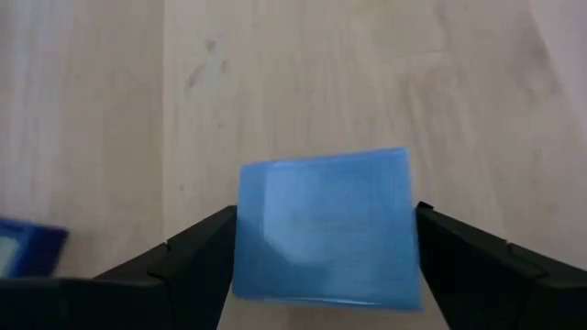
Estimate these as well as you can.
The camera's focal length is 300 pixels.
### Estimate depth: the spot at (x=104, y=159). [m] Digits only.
0.125

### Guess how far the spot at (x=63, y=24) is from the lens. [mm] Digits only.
144

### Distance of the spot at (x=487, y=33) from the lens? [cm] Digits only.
14.3

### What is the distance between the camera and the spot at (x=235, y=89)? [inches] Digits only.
5.3

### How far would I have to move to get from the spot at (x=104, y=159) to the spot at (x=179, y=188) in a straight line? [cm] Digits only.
3.6

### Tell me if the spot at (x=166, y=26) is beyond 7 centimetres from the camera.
Yes.

